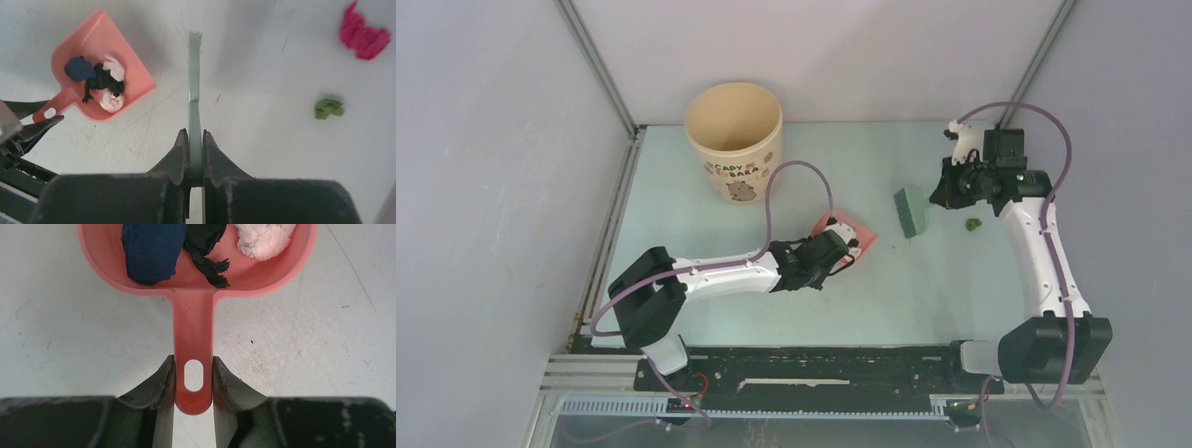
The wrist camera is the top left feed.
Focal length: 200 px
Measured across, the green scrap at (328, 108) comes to 3 centimeters.
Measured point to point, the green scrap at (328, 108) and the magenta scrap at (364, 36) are 12 centimeters apart.
